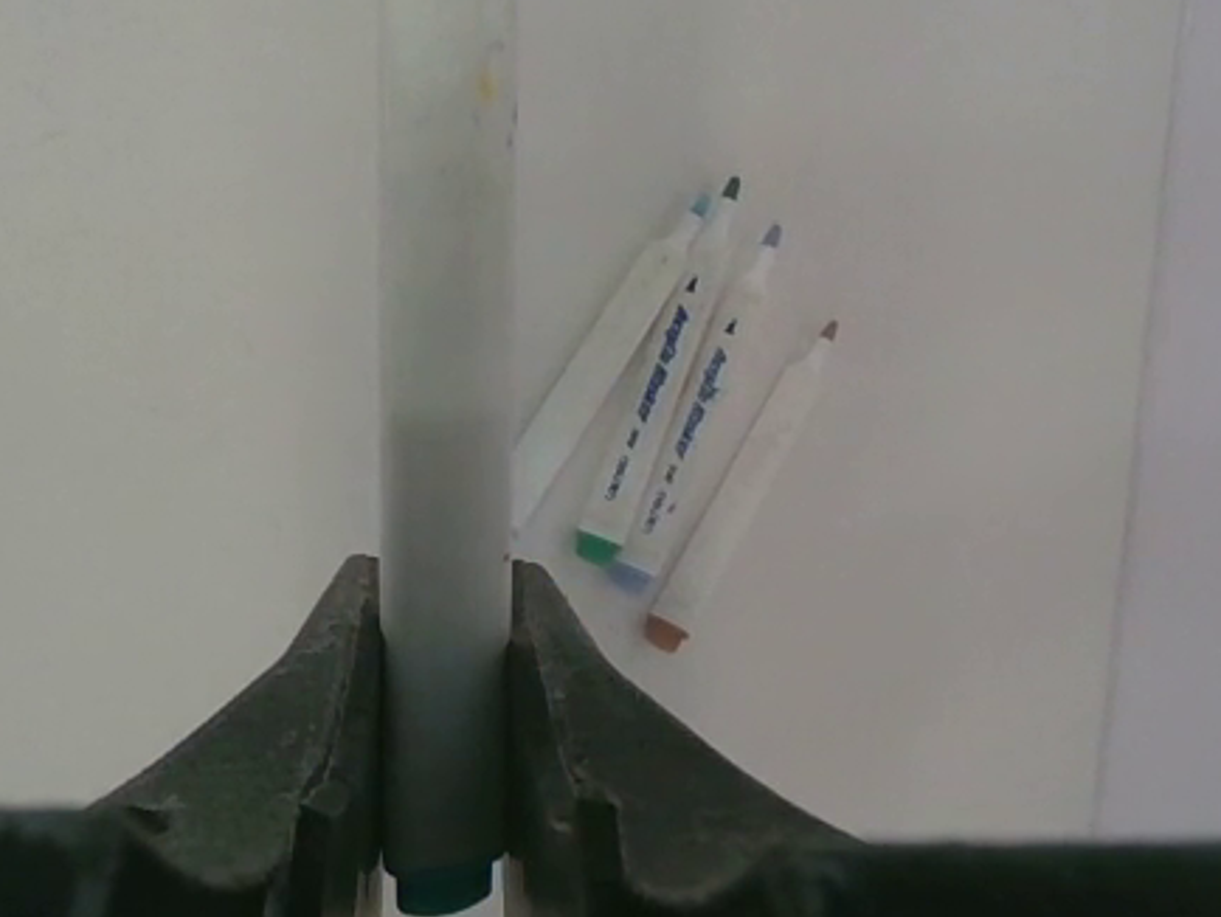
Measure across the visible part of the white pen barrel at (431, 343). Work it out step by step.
True size ≈ 1.2 cm
Edge pixels: (381, 343), (510, 343)
Apparent size = 510 - 381 = 129 px
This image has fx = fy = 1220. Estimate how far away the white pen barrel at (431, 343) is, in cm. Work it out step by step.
Depth = focal length × true size / apparent size = 1220 × 1.2 / 129 = 11.3 cm
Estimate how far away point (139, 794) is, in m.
0.082
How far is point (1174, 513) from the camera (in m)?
0.494
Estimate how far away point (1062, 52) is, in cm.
42.0
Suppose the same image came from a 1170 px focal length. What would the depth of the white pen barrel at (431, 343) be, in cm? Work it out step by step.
Depth = focal length × true size / apparent size = 1170 × 1.2 / 129 = 10.9 cm
